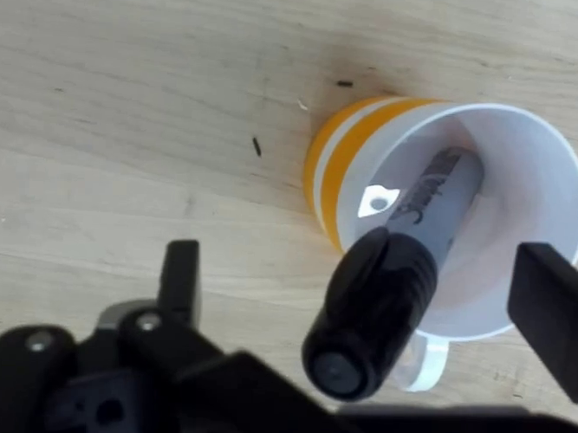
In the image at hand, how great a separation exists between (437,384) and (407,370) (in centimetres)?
9.3

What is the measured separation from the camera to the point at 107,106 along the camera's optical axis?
24.0 centimetres

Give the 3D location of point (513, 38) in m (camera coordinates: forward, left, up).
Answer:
(0.268, -0.092, 0.073)

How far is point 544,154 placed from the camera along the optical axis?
7.94 inches

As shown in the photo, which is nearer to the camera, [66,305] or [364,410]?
[364,410]

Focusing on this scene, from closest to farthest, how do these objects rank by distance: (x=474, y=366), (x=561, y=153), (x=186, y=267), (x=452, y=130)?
(x=186, y=267), (x=561, y=153), (x=452, y=130), (x=474, y=366)

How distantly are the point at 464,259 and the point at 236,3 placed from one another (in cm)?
12.7

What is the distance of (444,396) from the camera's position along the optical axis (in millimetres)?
304

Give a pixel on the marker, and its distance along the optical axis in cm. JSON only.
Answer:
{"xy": [375, 306], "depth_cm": 14.7}

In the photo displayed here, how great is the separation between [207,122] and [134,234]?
5.4 centimetres

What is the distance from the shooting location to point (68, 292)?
25.5 cm

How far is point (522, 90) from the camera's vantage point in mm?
275

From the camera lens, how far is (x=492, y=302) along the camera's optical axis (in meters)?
0.211

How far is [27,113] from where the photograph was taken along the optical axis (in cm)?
23.5

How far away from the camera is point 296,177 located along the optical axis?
26.3 centimetres

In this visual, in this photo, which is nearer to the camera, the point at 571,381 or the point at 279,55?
the point at 571,381

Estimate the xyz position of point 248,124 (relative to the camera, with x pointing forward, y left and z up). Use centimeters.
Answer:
(25.4, 1.7, 3.7)

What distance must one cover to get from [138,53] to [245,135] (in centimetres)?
5.3
